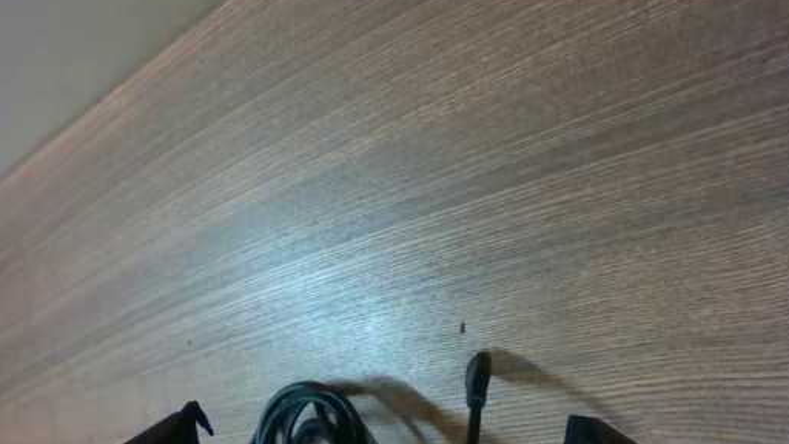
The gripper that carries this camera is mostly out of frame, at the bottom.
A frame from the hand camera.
Operator: Does the extended centerline of the gripper come within 4.7cm of the small plug at (x=480, y=366)? Reply YES or NO.
Robot: NO
Operator: Need depth of the small plug at (x=480, y=366) from the camera. Measure in centimeters. Number only.
Robot: 28.1
